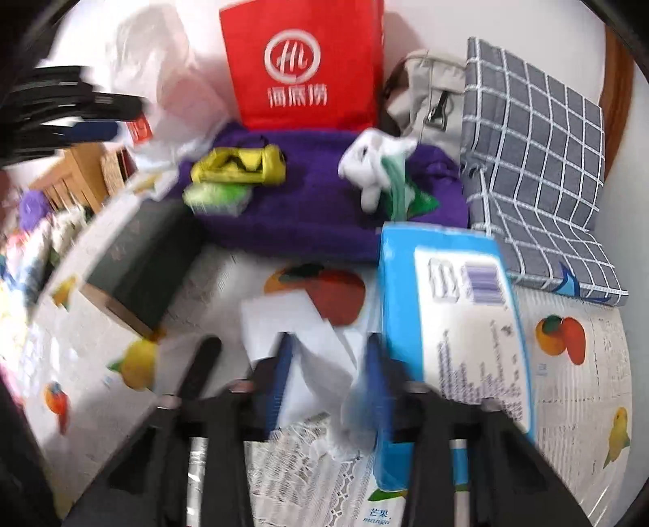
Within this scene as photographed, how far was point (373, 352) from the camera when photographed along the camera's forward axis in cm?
10.3

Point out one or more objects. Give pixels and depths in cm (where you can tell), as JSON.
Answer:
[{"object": "blue tissue box", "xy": [446, 304], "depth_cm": 12.4}, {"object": "checked cushion", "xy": [536, 154]}]

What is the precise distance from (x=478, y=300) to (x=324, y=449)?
0.130 meters

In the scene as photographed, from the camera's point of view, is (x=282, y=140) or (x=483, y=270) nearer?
(x=483, y=270)

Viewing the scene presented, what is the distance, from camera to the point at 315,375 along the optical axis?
0.138 m

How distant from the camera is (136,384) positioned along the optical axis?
15.1 cm

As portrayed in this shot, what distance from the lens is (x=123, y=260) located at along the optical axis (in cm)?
15.2

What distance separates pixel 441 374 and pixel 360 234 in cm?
12.0

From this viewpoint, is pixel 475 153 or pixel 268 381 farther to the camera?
pixel 475 153

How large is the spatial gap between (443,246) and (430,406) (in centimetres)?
11.0

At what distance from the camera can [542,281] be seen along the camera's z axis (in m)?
0.172

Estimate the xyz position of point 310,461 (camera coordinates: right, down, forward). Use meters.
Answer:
(-0.012, 0.117, 0.126)

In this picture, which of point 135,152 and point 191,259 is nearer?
point 191,259

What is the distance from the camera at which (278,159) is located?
26.6 centimetres

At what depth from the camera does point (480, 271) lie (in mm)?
135

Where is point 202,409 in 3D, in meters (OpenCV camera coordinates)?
(-0.039, 0.040, 0.061)

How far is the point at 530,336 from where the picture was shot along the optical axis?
0.532 feet

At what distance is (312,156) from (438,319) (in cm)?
29.5
